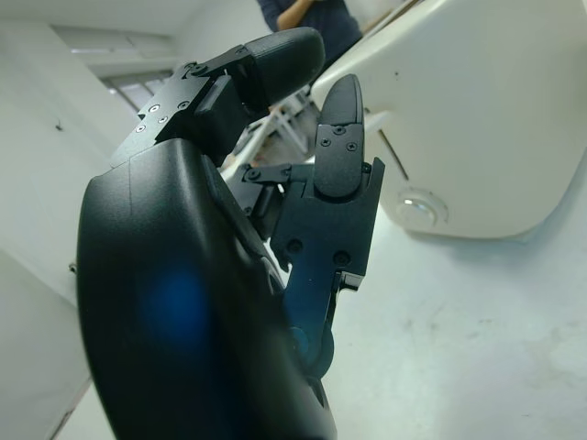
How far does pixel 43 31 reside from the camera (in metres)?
2.133

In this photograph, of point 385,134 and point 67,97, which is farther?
point 67,97

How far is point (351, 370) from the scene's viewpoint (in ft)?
0.672

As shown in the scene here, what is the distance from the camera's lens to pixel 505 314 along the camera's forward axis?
166 mm

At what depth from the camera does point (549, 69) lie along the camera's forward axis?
0.149 m

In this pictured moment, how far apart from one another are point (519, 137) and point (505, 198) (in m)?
0.040

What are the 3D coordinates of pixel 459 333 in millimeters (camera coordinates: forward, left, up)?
(176, -112, -78)

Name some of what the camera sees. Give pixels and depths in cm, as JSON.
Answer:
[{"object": "toaster", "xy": [477, 119], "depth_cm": 15.0}]

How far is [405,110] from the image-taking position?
16.4 cm

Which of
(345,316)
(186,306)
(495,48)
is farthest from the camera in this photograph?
(345,316)

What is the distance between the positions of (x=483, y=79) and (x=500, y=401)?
0.168 meters

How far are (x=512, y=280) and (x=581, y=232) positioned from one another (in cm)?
5.2

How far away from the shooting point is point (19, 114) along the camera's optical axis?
1.722 meters

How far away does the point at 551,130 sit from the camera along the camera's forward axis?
0.531ft

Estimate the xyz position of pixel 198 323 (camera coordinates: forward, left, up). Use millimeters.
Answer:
(53, 17, -22)

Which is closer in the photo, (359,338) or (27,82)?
(359,338)

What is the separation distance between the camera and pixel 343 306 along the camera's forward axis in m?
0.252
